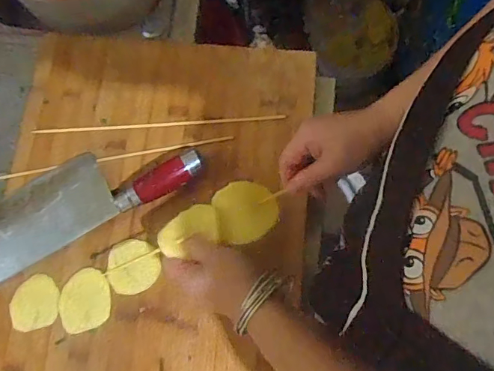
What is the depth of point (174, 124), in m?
0.526
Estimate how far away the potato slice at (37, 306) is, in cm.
48.1
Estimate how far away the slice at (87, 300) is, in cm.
48.1
